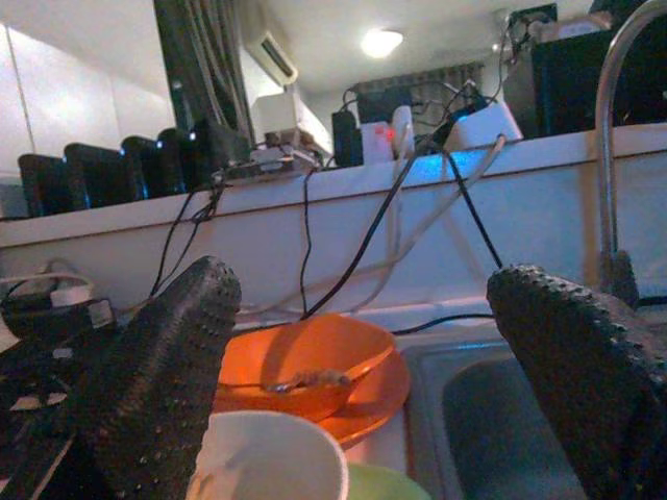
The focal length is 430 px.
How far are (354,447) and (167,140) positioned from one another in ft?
1.728

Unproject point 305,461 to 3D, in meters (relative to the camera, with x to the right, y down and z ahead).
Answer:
(-0.016, 0.112, 0.221)

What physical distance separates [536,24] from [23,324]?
83.6 centimetres

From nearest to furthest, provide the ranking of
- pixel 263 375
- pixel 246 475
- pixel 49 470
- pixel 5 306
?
pixel 49 470 → pixel 246 475 → pixel 263 375 → pixel 5 306

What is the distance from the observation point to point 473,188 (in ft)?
1.748

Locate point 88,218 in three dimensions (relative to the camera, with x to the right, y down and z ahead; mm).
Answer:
(-363, -46, 610)

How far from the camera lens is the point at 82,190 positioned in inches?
25.51

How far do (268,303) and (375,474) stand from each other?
13.53 inches

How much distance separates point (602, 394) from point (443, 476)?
26.5 centimetres

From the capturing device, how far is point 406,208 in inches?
21.44

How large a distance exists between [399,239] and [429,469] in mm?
307

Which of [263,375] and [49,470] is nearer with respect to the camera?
[49,470]

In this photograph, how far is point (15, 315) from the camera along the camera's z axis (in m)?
0.539

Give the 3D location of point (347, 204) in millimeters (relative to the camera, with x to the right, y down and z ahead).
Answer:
(15, -59, 552)

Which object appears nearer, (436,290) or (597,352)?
(597,352)

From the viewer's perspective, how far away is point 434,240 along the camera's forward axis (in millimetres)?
549

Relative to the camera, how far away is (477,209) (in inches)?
21.06

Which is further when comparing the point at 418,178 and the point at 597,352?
the point at 418,178

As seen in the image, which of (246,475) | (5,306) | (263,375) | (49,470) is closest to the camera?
(49,470)

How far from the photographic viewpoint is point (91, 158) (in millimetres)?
659

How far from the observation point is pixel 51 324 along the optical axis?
0.539 metres

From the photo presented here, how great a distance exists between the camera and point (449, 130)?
1.758ft

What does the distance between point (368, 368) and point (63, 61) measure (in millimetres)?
931
